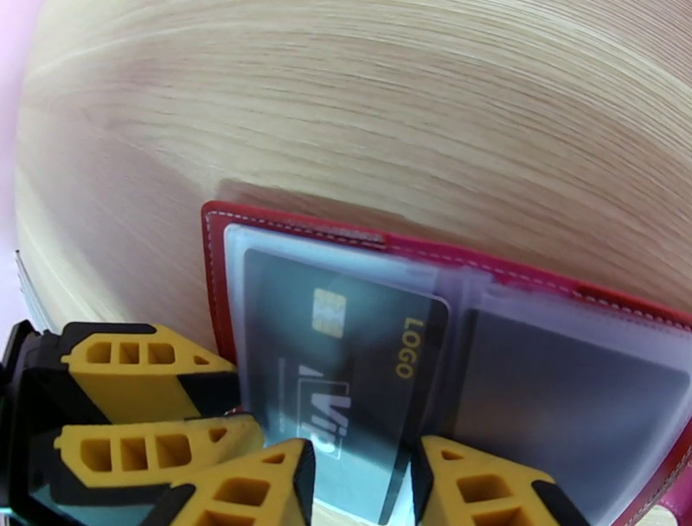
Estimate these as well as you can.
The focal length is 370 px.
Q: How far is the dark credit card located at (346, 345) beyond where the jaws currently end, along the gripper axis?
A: About 11 mm along the axis.
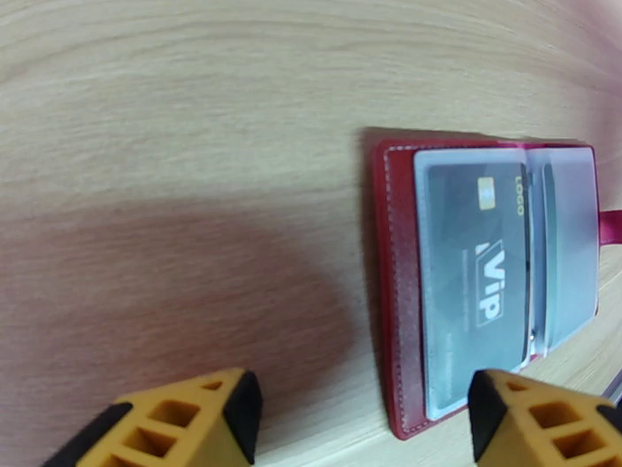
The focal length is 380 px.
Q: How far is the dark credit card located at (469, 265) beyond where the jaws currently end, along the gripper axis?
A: About 42 mm along the axis.
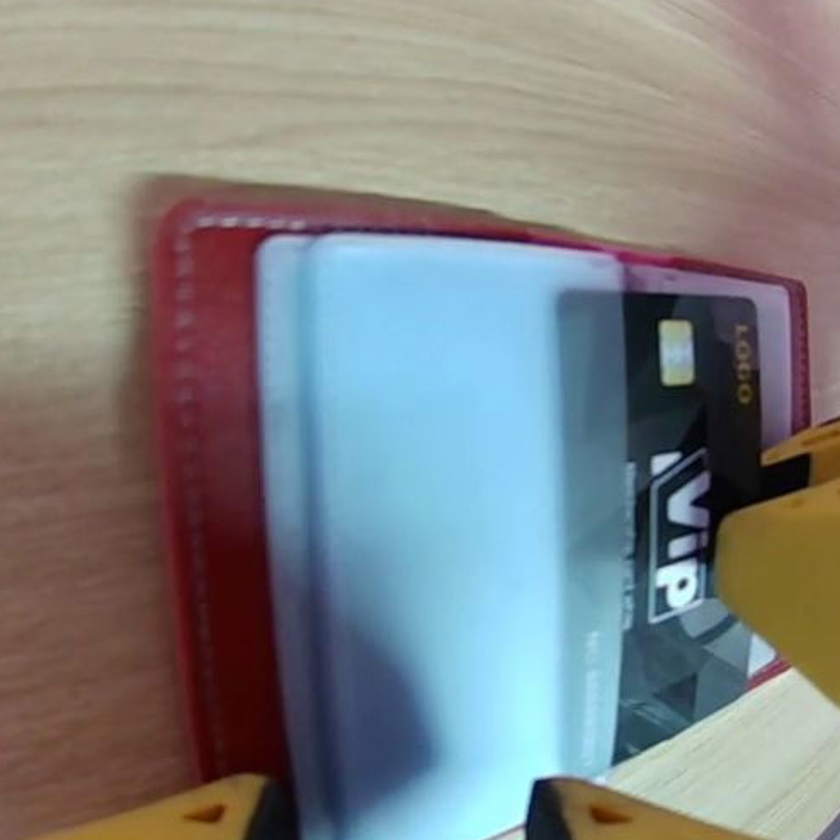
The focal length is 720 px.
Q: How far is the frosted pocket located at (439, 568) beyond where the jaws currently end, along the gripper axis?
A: About 21 mm along the axis.
